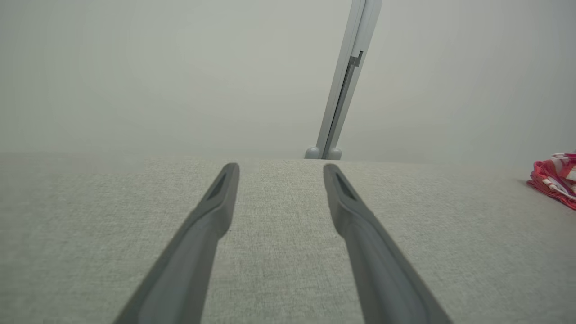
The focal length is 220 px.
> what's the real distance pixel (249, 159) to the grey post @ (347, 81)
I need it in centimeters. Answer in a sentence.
I get 38.4 cm.
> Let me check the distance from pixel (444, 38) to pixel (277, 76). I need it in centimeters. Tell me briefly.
Looks like 42.4 cm.
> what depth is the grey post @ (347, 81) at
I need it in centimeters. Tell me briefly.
Roughly 55.8 cm.
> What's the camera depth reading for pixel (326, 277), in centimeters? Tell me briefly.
Roughly 15.1 cm.
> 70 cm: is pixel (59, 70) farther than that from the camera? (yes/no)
No
